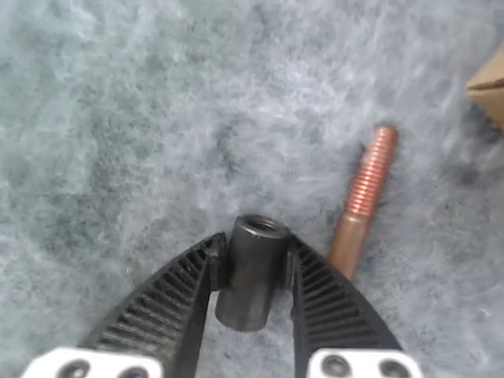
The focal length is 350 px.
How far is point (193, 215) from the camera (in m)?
0.123
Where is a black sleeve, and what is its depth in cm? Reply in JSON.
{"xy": [250, 276], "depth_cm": 11.3}
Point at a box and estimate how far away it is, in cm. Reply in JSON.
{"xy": [490, 83], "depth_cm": 9.5}
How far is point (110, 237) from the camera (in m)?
0.127
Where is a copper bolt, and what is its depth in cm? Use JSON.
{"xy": [362, 201], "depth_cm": 11.1}
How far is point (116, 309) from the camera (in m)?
0.091
